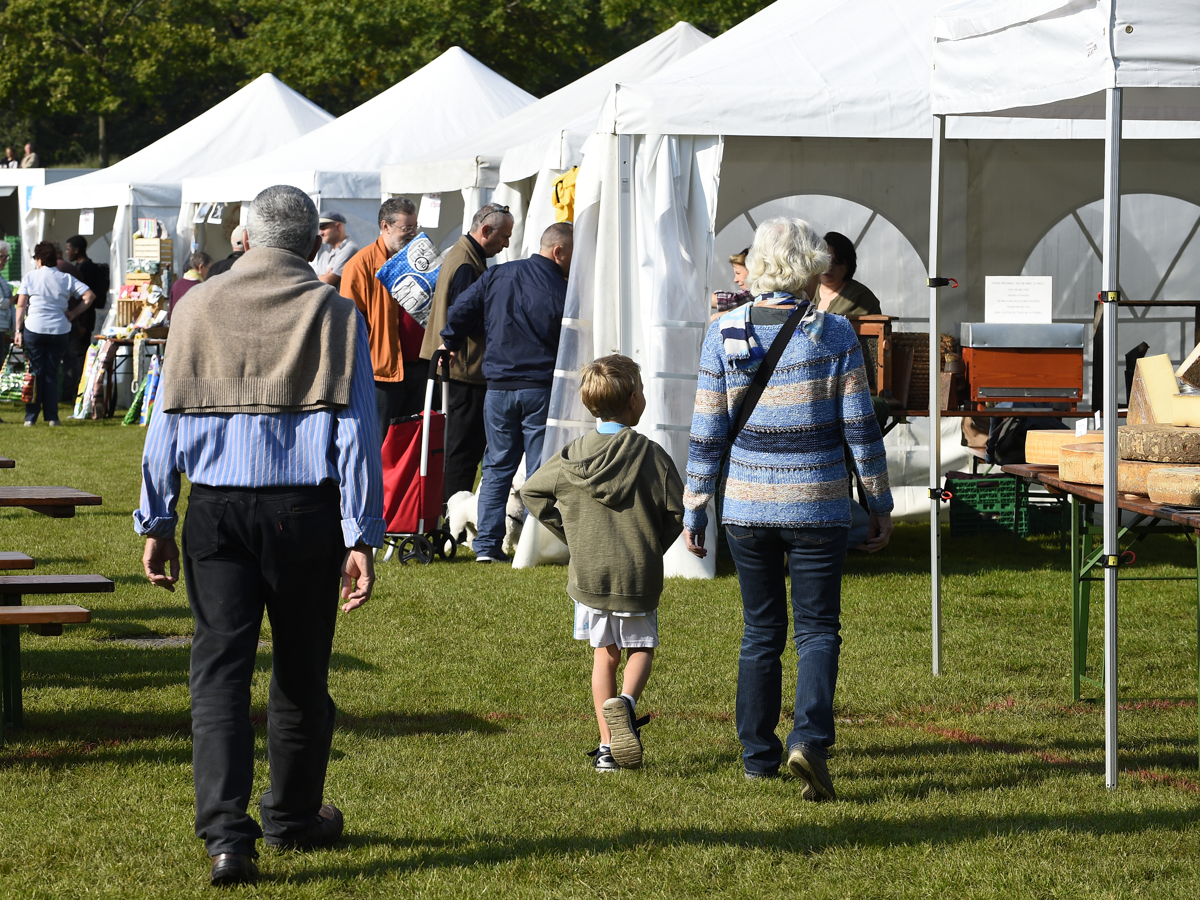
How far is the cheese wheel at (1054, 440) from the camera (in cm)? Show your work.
Edge pixels: (1025, 442), (1102, 442)
True size ≈ 29.7 cm
Apparent size = 1102 - 1025 = 77 px
Focal length ≈ 3210 px
Depth = focal length * true size / apparent size = 3210 * 29.7 / 77 = 1238.1 cm
